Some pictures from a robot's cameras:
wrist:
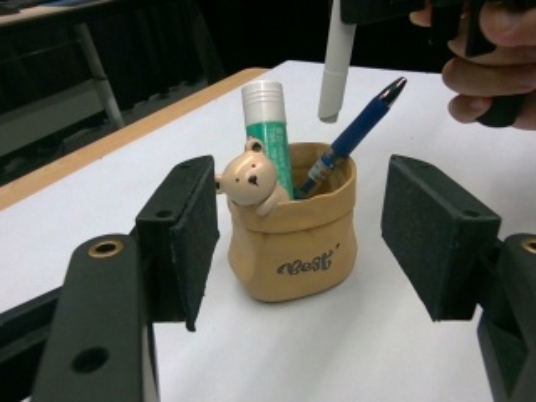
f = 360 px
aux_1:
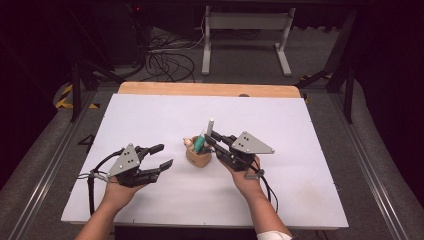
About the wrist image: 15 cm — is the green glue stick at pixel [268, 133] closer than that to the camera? No
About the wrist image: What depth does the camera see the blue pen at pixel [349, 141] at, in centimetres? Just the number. 20.9
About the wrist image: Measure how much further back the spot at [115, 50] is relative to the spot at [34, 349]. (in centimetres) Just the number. 209.8
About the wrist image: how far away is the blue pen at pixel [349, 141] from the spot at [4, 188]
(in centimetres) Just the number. 43.7
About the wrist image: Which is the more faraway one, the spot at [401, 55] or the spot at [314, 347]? spot at [401, 55]
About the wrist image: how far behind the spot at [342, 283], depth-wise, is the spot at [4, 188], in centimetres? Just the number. 20.5
